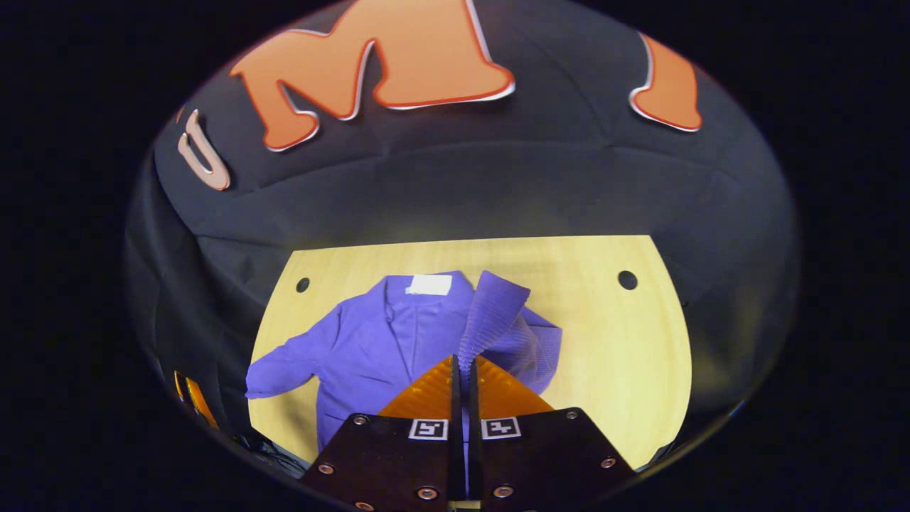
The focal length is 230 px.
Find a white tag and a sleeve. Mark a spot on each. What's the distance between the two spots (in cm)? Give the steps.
White tag: pixel (428, 285), depth ≈ 48.6 cm
Sleeve: pixel (282, 370), depth ≈ 36.9 cm
Gap in the image plane ≈ 43.5 cm
Depth gap = 48.6 − 36.9 = 11.7 cm
Total distance = √(gap in the image plane² + depth gap²) = √(43.5² + 11.7²) = 45.0 cm
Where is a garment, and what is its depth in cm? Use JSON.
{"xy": [389, 331], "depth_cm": 42.0}
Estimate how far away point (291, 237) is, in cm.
53.1
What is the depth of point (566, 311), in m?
0.415
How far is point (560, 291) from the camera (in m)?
0.446
